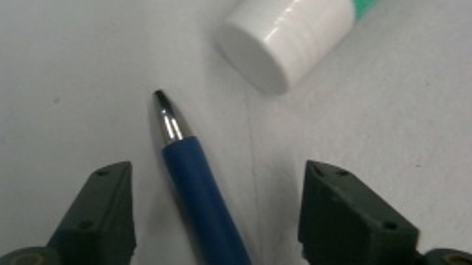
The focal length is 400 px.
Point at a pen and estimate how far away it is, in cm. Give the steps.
Position in the image: (222, 247)
Endpoints: (200, 248), (239, 232)
Span in the image = √((239 − 200)² + (248 − 232)²) = 42 px
Actual span ≈ 1.1 cm
Distance from the camera = focal length × actual span / span in the image = 400 × 1.1 / 42 = 10.5 cm
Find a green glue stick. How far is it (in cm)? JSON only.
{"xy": [300, 13], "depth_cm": 9.6}
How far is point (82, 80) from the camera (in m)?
0.121
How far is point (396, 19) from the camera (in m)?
0.120
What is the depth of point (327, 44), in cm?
10.2
